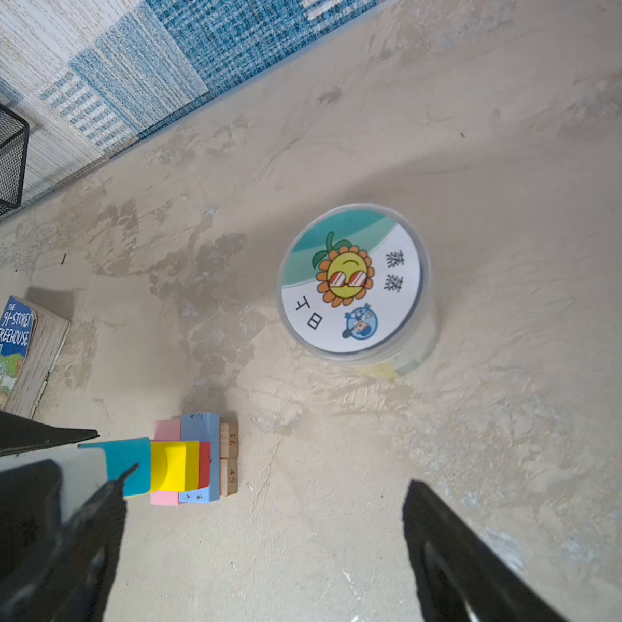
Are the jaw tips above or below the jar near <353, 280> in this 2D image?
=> Below.
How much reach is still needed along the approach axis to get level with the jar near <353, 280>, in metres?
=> 0.108 m.
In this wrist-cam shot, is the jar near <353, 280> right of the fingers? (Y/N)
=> Y.
